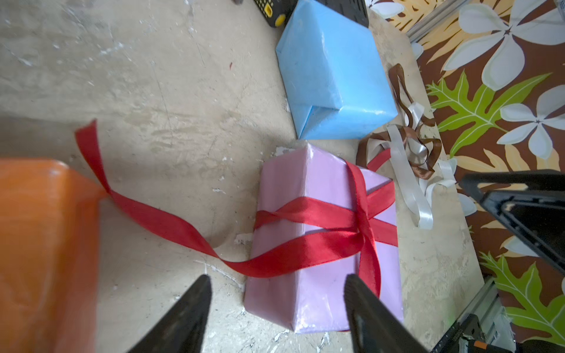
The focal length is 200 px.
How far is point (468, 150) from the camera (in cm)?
58.2
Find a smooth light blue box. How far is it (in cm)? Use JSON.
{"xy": [342, 103], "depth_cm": 21.1}
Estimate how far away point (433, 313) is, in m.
0.35
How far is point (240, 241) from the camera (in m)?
0.20
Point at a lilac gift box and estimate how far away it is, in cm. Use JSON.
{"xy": [299, 299], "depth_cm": 13.2}
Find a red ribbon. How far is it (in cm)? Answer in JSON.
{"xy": [350, 236], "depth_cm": 15.9}
